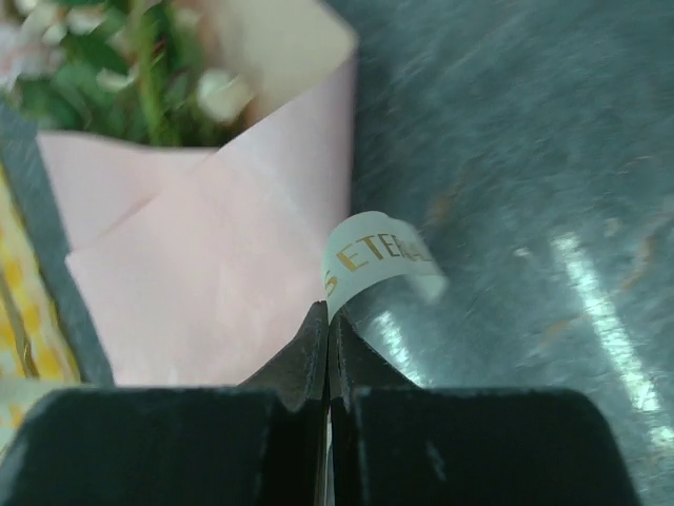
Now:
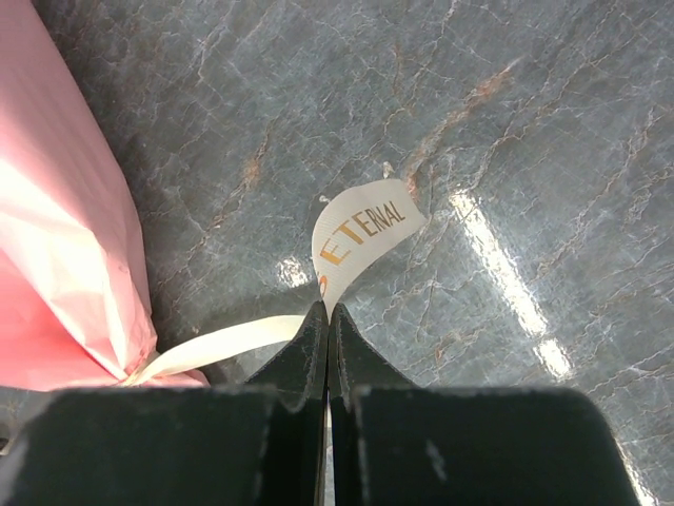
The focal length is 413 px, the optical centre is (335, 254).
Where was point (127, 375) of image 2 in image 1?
hidden
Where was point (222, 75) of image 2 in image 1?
[418, 106]
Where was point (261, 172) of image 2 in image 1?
[448, 214]
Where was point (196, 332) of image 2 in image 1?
hidden
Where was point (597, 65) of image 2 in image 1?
out of view
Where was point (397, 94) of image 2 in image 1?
[640, 139]
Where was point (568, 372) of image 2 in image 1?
out of view
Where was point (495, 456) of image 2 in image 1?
on the gripper
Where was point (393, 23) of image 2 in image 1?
[648, 55]
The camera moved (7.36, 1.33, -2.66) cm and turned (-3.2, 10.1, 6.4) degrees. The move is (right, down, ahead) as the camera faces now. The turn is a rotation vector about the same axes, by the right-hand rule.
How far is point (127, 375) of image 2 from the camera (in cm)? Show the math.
Same point in image 1: hidden, so can't triangulate
Depth by eye ≈ 30.7 cm
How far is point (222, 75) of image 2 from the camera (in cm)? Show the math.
Same point in image 1: (418, 106)
Lens distortion: small
With the camera's turn undone = (418, 106) rotated by (3.2, -10.1, -6.4) degrees = (327, 78)
Disparity in x = 327 - 222 = 105 px
Pixels from centre = 327 - 335 = -8 px
Depth = (focal length * move right - pixels from centre * move ahead) / disparity = (413 * 7.36 - (-8) * (-2.66)) / 105 = (3039.68 - 21.28) / 105 = 3018.4 / 105 = 28.7 cm
